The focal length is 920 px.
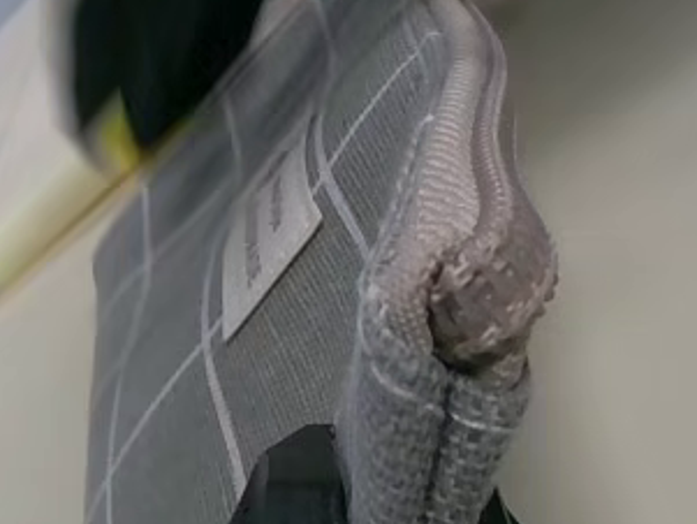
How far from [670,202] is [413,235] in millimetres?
90

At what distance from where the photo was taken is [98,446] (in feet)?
0.630

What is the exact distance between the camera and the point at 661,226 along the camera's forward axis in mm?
141

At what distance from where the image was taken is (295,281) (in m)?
0.140

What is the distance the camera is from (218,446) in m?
0.138

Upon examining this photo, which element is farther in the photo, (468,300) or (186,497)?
(186,497)

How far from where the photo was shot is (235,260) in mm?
161

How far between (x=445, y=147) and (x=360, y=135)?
63 mm

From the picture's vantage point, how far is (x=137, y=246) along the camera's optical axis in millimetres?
225

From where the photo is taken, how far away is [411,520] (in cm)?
6.0

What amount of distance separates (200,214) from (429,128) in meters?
0.106

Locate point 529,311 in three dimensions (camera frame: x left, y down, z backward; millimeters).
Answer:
(-12, 3, -62)

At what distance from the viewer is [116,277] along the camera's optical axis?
0.784 feet

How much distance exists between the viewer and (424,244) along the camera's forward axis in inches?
2.50

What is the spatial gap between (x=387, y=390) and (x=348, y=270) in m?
0.068

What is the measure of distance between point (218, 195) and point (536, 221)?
118 millimetres

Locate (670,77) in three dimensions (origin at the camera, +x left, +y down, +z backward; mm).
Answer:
(-53, -30, -162)

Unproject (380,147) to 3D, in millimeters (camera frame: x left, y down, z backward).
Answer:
(-4, -16, -132)

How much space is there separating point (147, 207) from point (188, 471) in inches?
4.36
